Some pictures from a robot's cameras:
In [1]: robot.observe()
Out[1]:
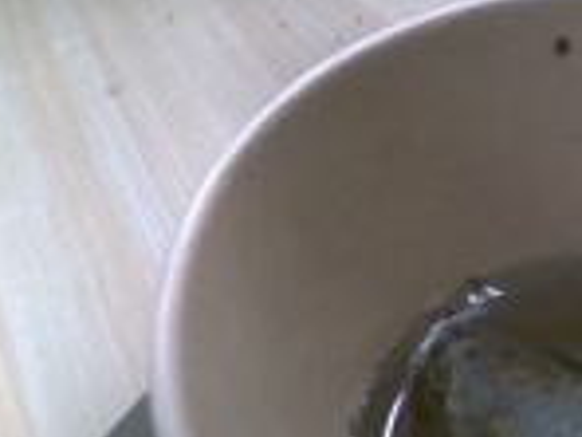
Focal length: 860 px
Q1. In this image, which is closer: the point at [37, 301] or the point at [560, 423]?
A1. the point at [560, 423]

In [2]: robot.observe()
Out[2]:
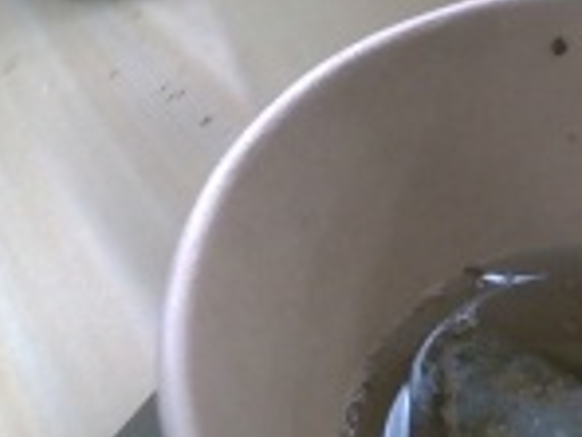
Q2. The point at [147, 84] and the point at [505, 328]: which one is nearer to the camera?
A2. the point at [505, 328]

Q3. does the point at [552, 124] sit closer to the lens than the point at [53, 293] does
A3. yep

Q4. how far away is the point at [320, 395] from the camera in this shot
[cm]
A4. 9.4 cm

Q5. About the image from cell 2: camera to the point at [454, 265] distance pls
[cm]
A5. 10.9 cm

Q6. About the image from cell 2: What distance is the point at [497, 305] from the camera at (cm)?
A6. 10.7 cm

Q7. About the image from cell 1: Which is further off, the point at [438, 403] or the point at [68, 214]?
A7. the point at [68, 214]

